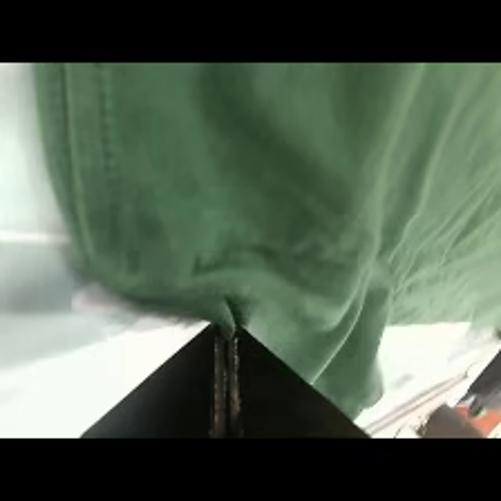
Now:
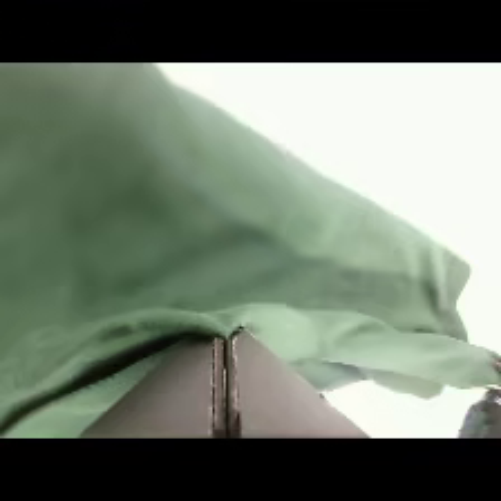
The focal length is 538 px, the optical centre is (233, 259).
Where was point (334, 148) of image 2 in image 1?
out of view
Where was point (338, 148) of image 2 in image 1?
out of view
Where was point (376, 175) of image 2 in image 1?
out of view
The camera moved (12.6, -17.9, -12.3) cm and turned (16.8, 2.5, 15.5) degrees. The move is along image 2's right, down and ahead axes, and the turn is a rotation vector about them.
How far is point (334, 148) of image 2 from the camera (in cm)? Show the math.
Same point in image 1: out of view, so can't triangulate
Depth by eye ≈ 38.5 cm
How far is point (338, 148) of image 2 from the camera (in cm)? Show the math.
Same point in image 1: out of view, so can't triangulate
Depth by eye ≈ 38.9 cm
